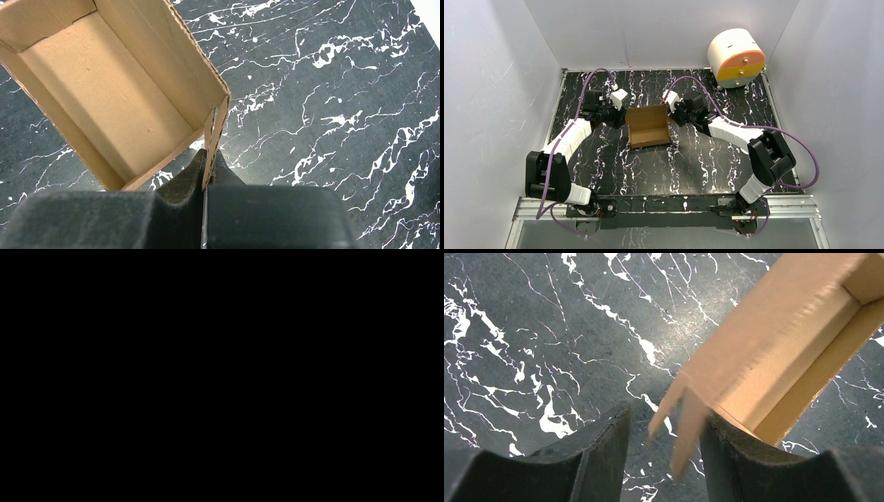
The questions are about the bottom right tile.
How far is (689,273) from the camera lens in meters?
0.250

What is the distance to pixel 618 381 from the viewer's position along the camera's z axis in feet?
0.833

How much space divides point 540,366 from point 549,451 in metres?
0.206

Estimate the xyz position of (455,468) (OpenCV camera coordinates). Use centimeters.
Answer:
(-2.8, 1.2, 3.2)

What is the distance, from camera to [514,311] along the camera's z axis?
25.4cm

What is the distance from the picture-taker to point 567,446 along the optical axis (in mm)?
80

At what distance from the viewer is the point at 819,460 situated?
37mm

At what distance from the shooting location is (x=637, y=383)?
254 mm

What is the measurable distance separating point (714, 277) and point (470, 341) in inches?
10.30

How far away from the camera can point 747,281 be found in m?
0.249

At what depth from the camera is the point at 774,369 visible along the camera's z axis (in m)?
0.249

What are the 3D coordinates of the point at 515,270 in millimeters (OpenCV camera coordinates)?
(-154, -111, 253)

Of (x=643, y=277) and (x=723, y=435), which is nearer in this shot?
(x=723, y=435)

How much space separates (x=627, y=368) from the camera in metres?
0.253

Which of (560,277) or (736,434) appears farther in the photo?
(560,277)

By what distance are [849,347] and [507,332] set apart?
33.4 centimetres

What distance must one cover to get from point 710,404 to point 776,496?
0.270 feet

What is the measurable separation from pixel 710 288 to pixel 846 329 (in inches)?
5.58

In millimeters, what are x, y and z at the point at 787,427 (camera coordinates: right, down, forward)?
(110, 44, 215)

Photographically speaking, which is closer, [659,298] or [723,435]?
[723,435]

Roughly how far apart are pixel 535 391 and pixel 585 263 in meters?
0.143
